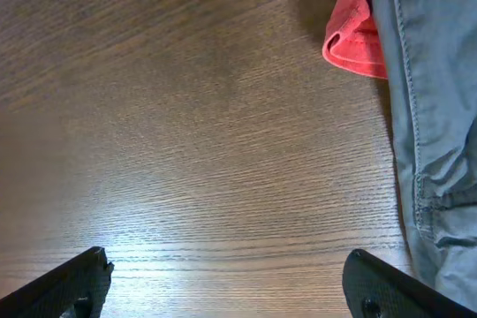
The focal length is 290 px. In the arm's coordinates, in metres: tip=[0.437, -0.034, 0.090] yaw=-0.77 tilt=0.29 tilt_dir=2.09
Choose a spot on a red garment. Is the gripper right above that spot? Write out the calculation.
Red garment: at (351, 48)
Where the gripper would land: (268, 162)
Gap right in the picture ≈ 0.040 m
Gap up in the picture ≈ 0.068 m
Picture right, in the arm's axes = (cos(yaw), sin(yaw)) = (cos(-0.77), sin(-0.77)) = (0.718, -0.696)
Picture up, in the arm's axes = (-sin(yaw), cos(yaw)) = (0.696, 0.718)
Move = gap right · picture right + gap up · picture up = 0.040 · (0.718, -0.696) + 0.068 · (0.696, 0.718) = (0.076, 0.021) m
Target = tip + move = (0.437, -0.034) + (0.076, 0.021) = (0.513, -0.013) m
Distance to move = √(0.076² + 0.021²) = 0.079 m
Lined up (within 0.02 m)? 0.079 ≥ 0.02, so no
